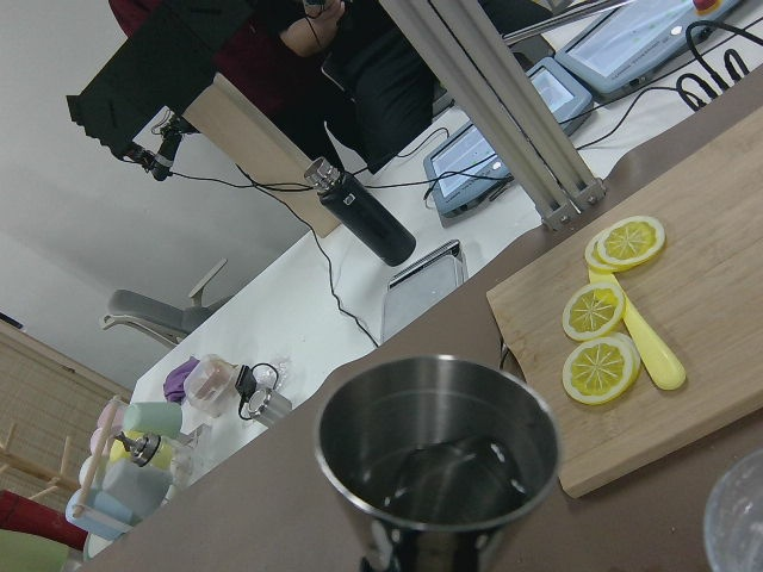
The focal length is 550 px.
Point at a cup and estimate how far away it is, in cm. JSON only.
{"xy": [422, 483], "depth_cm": 22.7}
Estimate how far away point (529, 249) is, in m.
0.603
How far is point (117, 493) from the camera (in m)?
0.868
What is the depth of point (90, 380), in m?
2.102
